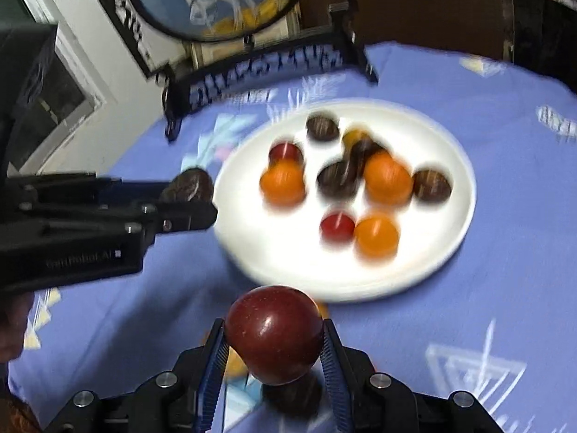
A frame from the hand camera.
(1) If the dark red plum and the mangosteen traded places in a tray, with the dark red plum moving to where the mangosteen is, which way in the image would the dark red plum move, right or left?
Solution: Left.
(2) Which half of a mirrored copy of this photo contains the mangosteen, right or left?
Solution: Right.
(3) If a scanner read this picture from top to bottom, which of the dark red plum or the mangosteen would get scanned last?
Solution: The dark red plum.
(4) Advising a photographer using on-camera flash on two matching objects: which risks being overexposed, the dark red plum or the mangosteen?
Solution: The dark red plum.
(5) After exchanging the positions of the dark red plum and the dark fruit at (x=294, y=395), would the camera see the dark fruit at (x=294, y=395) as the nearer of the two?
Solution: Yes.
